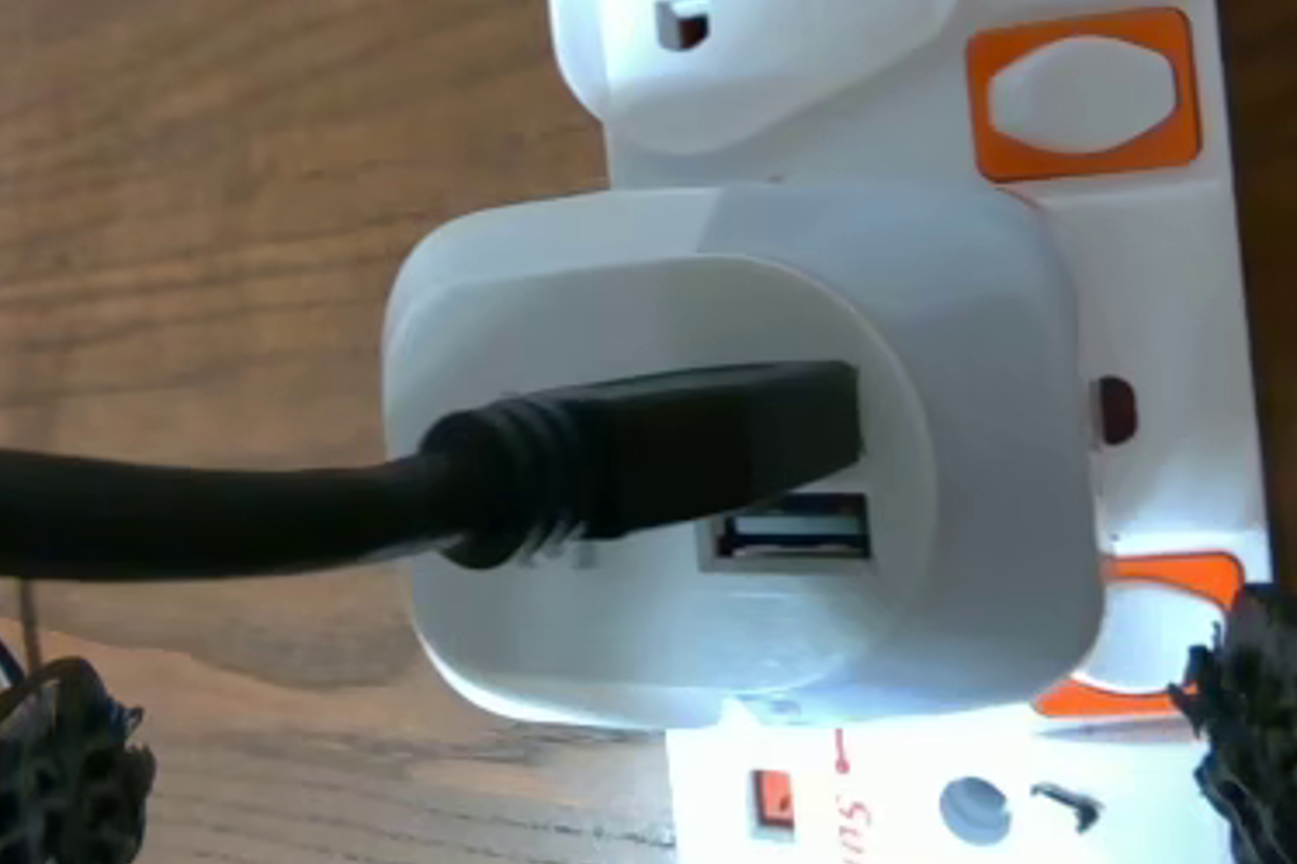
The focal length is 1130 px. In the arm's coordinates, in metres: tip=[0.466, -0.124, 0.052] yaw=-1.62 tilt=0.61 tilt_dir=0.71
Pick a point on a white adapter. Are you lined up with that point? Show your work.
White adapter: pixel (868, 602)
Where the gripper would land, going straight down: (634, 711)
Offset right in the picture: about 0.020 m
Offset up in the picture: about 0.011 m
Picture right, in the arm's axes = (cos(yaw), sin(yaw)) = (cos(-1.62), sin(-1.62)) = (-0.049, -0.999)
Picture up, in the arm's axes = (-sin(yaw), cos(yaw)) = (0.999, -0.049)
Move = offset right * picture right + offset up * picture up = 0.020 * (-0.049, -0.999) + 0.011 * (0.999, -0.049) = (0.010, -0.021) m
Goal = tip + move = (0.466, -0.124) + (0.010, -0.021) = (0.476, -0.145) m
Distance to move = sqrt(0.010^2 + (-0.021)^2) = 0.023 m
Lined up (within 0.02 m)? 0.023 >= 0.02, so no
